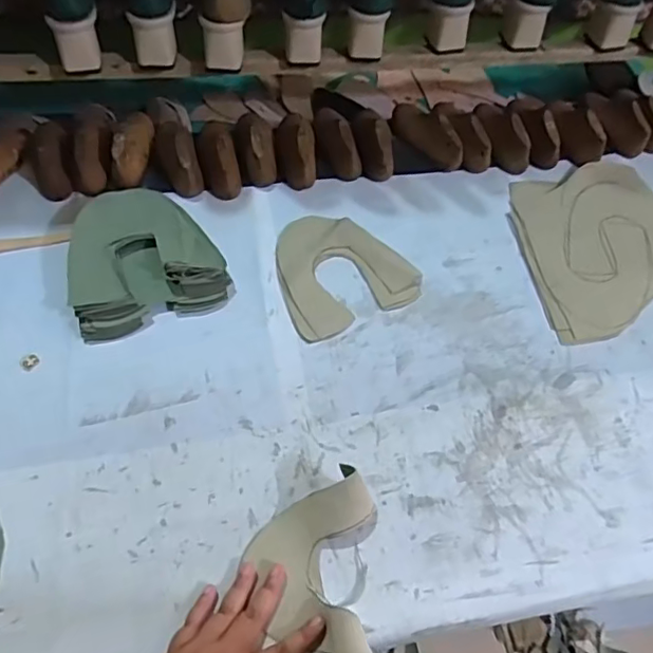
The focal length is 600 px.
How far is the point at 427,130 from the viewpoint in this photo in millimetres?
840

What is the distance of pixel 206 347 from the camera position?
26.41 inches

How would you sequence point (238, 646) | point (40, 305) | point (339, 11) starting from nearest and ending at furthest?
point (238, 646) < point (40, 305) < point (339, 11)

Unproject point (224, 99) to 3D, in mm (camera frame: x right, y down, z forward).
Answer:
(-187, -416, 1095)

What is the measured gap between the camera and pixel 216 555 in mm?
547

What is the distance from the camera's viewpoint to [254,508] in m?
0.57

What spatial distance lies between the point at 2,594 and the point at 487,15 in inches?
46.97

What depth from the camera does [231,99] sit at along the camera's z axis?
43.11 inches

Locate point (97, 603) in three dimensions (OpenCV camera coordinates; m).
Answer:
(-0.200, 0.242, 0.521)

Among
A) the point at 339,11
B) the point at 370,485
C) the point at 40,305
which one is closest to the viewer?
the point at 370,485

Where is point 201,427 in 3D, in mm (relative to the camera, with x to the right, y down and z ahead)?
(-129, 104, 616)

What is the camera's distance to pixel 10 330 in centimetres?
67.1

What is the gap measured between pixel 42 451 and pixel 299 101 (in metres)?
0.77

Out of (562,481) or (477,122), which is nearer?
(562,481)

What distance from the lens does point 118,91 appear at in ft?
3.55

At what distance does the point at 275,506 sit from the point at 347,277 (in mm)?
292

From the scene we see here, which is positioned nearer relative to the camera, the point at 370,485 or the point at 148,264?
the point at 370,485

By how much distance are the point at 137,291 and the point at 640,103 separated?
76.2 centimetres

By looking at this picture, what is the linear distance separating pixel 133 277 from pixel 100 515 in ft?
0.88

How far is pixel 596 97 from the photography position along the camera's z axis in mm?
932

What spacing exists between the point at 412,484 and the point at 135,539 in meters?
0.27

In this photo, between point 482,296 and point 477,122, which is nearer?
point 482,296

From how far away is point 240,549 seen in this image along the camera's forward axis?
0.55 m
